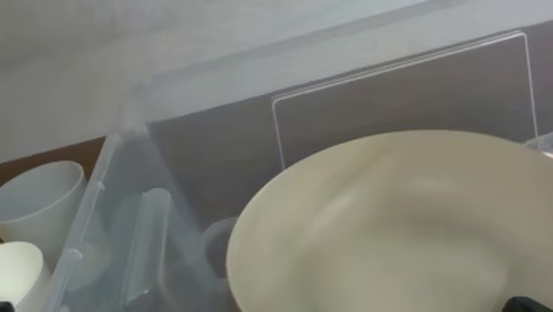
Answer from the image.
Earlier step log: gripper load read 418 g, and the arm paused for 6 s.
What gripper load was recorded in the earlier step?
The recorded gripper load was 418 g.
How much is the distance from the point at (417, 242) to the spot at pixel (410, 245)? Report lengths in millimetres. Tell me briefly.
Estimated: 5 millimeters.
How far away from the viewer does the point at (417, 242) sit? Report lengths in millimetres. Tell me briefly.
Its depth is about 307 millimeters.
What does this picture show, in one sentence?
It shows a cream round dish close to the camera, with a clear plastic container and white cup-like items at the left.
Camera distance of the spot at pixel (249, 112)? Report lengths in millimetres. Tell me briefly.
Around 362 millimeters.
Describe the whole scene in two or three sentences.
A round, cream-coloured dish fills much of the right side of the view, above a grey surface. To the left is a clear plastic container, with white cup-like items beyond it. A pale surface runs across the top of the scene.
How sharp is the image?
Rather soft and slightly blurry
